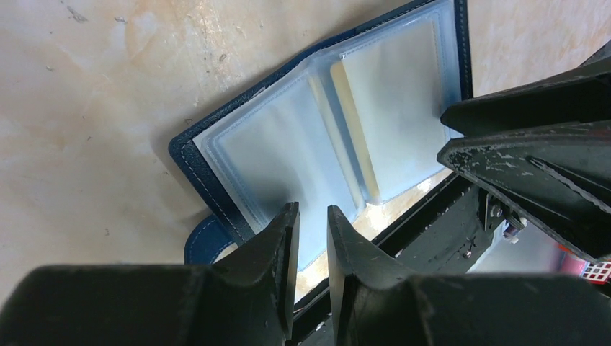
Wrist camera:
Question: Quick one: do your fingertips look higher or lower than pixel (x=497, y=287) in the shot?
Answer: The fingertips are higher in the shot.

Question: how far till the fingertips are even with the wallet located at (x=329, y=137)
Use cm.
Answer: Close to 3.2 centimeters.

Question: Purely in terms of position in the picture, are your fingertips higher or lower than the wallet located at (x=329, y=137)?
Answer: The fingertips are lower in the picture.

